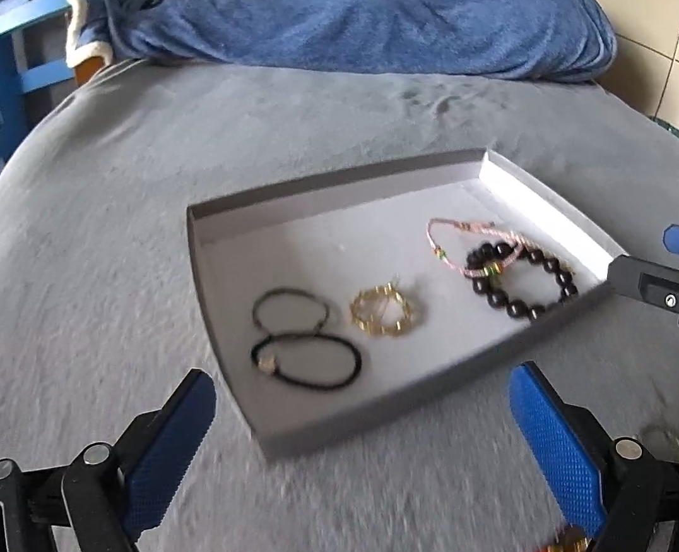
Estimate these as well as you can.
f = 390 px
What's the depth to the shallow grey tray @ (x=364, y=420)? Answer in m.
0.174
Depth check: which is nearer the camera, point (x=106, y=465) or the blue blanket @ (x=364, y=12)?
point (x=106, y=465)
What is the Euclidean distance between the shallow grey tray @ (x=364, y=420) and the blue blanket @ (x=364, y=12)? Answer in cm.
84.0
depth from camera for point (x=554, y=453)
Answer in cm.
7.7
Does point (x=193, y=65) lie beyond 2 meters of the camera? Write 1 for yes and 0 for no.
0
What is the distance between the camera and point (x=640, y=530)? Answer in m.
0.040
